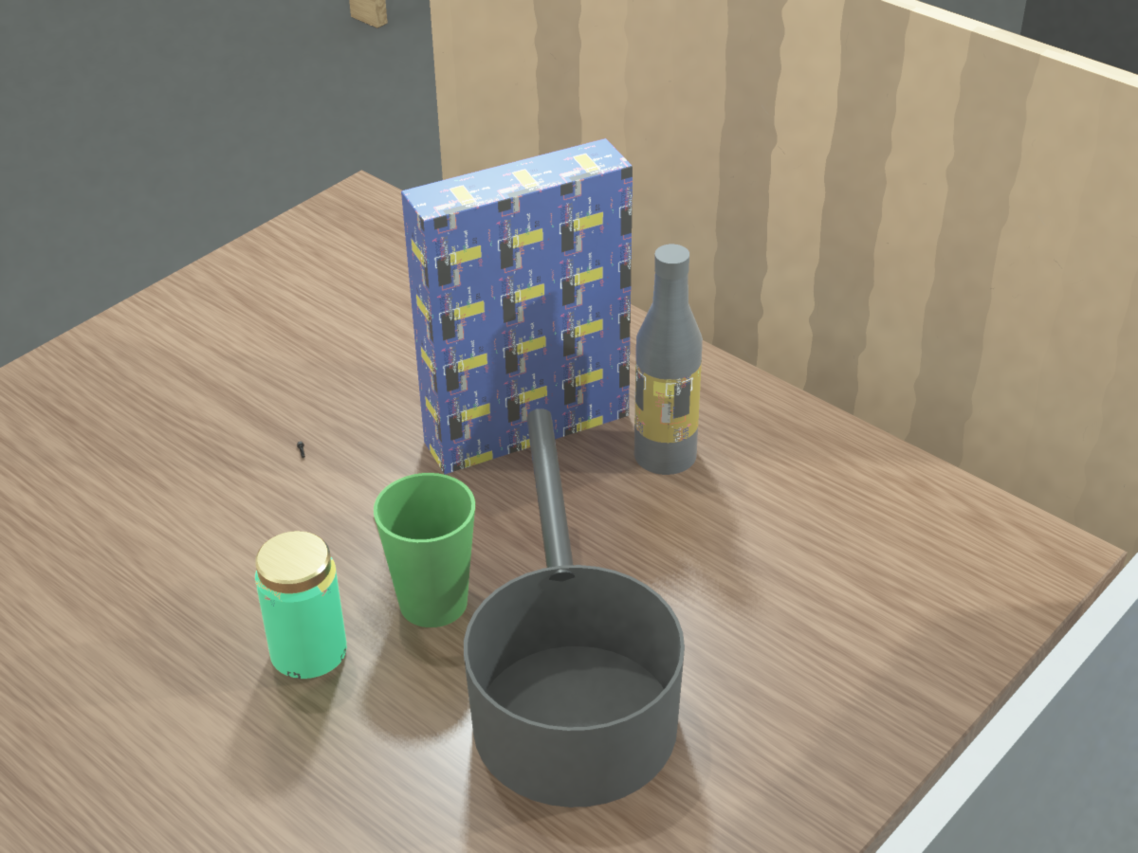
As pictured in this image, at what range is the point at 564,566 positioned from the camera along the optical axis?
52.07 inches

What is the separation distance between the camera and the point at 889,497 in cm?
152.0

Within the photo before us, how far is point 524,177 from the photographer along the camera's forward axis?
141.6 cm

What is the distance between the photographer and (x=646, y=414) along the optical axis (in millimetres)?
1510

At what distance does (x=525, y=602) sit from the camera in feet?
4.369

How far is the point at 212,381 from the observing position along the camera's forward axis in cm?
166.4

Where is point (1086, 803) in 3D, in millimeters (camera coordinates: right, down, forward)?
(405, 295, 1283)

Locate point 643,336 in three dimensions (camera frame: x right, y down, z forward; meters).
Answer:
(0.067, -0.080, 1.466)

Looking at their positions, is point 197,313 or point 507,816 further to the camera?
point 197,313

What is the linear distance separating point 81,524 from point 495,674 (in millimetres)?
433

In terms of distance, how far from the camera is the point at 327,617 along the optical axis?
1322 mm

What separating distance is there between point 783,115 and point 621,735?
735 mm

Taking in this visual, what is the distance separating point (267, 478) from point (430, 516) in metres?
0.223

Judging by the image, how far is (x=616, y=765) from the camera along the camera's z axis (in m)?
1.233

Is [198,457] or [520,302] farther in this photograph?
[198,457]

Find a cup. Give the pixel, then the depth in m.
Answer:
(428,563), 1.338 m

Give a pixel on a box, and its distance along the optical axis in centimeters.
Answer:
(521,299), 146.4 centimeters

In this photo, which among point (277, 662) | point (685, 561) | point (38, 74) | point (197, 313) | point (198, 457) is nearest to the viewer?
point (277, 662)

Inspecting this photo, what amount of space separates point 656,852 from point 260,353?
0.726m
